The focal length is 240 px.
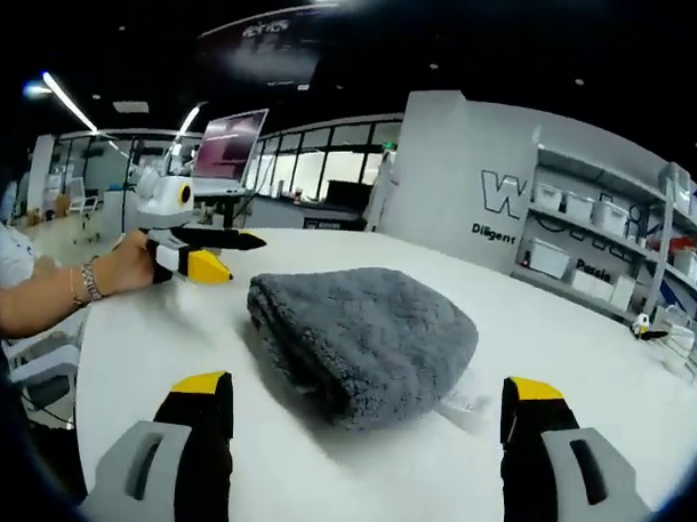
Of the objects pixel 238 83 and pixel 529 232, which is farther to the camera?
pixel 529 232

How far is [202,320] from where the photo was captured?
234 millimetres

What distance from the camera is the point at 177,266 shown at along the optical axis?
0.577 ft

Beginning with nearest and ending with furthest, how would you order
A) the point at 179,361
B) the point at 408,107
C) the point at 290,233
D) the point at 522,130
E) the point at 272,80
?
the point at 179,361 → the point at 272,80 → the point at 290,233 → the point at 522,130 → the point at 408,107

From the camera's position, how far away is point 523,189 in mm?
2022

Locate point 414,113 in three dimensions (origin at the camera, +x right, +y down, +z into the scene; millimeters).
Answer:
(814, -1917, 2629)

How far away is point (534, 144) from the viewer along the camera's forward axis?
142.6 cm

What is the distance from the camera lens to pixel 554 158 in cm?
144.6

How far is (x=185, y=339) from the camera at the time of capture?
193 mm

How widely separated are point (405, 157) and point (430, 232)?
3.290 feet

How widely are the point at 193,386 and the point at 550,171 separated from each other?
115.70 inches

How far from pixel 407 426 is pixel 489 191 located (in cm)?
277.2

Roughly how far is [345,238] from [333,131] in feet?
14.311

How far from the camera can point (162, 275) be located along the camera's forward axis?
0.268m

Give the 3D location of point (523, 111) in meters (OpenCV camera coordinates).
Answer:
(2.007, -1.798, 1.861)

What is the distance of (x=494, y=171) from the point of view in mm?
2225

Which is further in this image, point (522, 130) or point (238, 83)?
point (522, 130)

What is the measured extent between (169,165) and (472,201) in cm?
635.1

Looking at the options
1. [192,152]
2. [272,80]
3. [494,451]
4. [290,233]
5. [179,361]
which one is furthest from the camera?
[192,152]

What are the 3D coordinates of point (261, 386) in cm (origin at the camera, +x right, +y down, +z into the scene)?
(-7.2, 10.1, 16.8)

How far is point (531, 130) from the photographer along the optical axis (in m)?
1.852

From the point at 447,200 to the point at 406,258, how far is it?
7.112 ft

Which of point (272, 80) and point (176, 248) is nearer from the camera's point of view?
point (176, 248)
